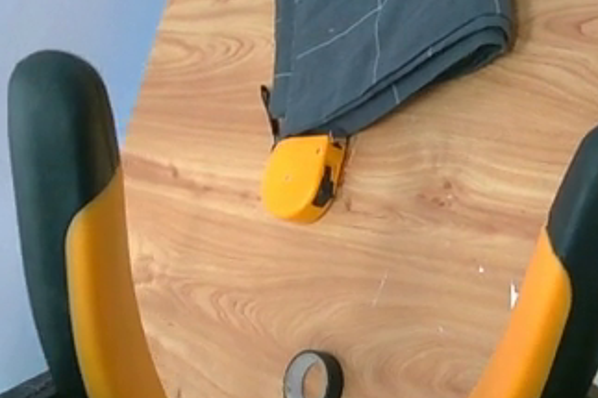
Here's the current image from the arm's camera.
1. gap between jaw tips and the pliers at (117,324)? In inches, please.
2.0 inches
